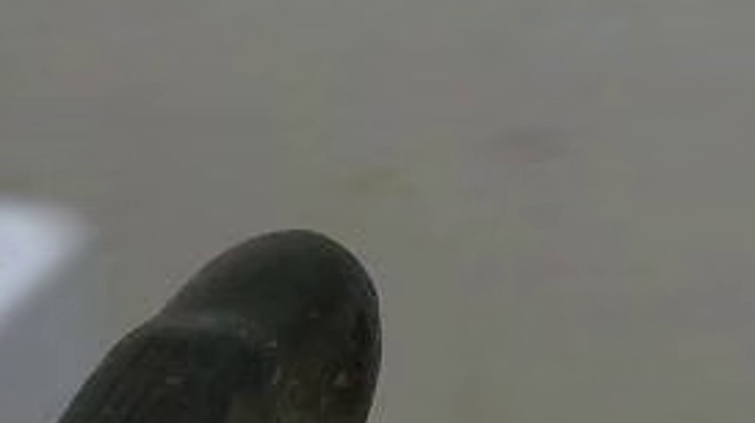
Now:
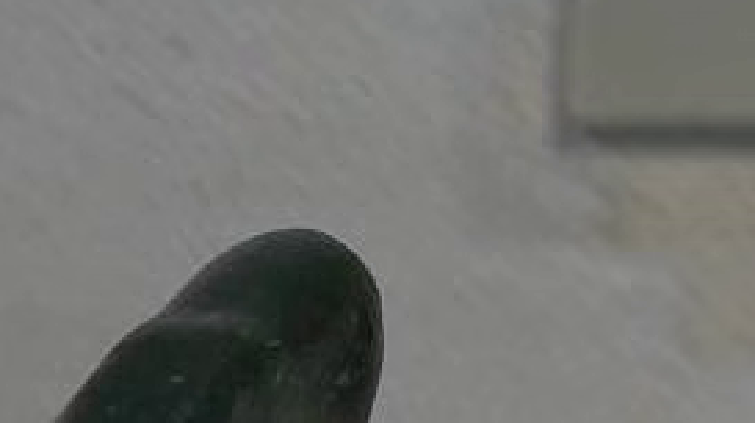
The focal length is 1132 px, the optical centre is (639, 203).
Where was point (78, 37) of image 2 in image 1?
out of view
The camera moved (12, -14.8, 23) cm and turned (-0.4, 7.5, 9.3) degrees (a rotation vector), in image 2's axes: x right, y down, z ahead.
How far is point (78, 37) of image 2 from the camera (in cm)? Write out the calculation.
In image 1: out of view, so can't triangulate
Depth by eye ≈ 18.7 cm
